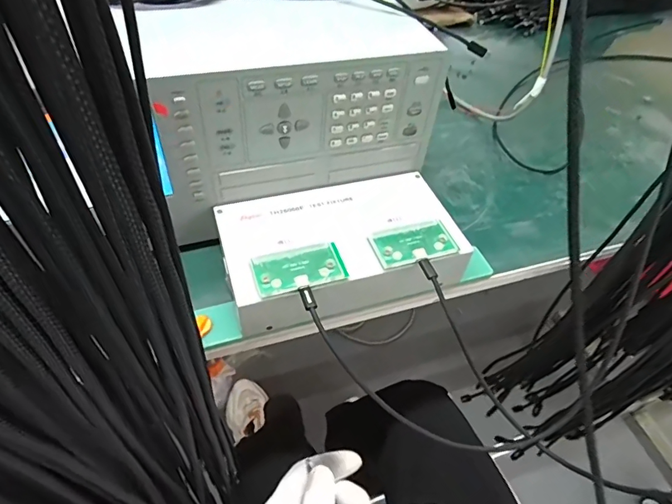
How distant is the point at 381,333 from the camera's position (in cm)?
128.9

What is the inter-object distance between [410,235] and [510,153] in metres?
0.280

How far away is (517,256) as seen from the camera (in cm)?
50.2

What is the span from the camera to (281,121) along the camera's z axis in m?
0.381

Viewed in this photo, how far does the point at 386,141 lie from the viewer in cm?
44.0

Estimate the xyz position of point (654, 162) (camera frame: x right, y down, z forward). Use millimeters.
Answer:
(444, -125, 621)

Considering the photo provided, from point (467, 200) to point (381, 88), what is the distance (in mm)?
210

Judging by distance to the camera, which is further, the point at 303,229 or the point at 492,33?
the point at 492,33

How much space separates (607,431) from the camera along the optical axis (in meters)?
1.087

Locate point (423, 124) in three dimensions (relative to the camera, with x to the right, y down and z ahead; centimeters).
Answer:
(8.6, -12.6, 43.9)

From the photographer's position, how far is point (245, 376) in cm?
111.0

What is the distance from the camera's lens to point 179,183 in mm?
395

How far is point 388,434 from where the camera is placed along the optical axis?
0.674 metres

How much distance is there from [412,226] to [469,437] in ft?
1.118

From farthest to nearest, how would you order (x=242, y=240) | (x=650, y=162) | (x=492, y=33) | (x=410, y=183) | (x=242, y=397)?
(x=242, y=397), (x=492, y=33), (x=650, y=162), (x=410, y=183), (x=242, y=240)

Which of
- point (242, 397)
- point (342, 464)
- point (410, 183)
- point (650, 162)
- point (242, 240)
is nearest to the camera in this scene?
point (342, 464)

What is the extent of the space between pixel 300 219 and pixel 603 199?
16.24 inches

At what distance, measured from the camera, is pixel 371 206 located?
0.440 meters

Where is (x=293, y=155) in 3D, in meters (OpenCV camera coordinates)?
(-0.039, -0.089, 0.412)

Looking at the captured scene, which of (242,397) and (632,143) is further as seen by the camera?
(242,397)

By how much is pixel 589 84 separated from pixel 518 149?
8.88 inches

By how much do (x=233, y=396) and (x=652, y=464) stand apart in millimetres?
976
